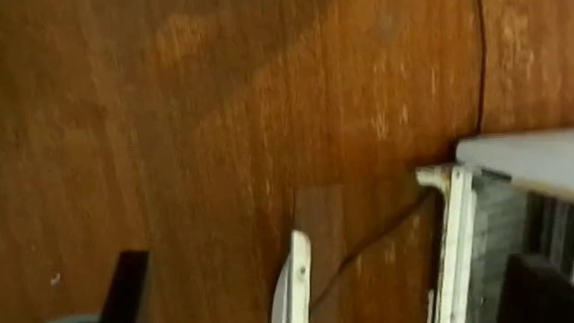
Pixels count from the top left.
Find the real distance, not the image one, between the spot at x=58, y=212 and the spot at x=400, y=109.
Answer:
30.8 centimetres
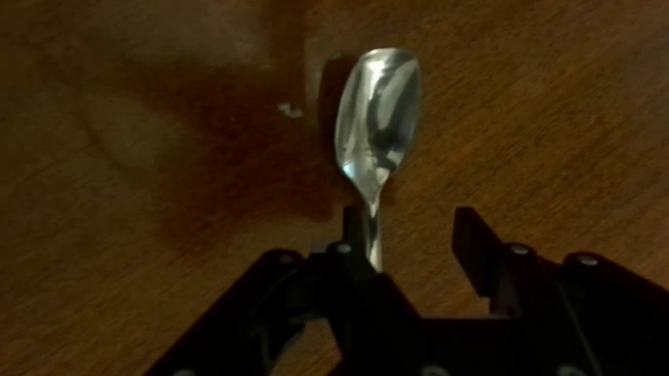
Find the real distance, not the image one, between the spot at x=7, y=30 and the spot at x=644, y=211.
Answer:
35.3 centimetres
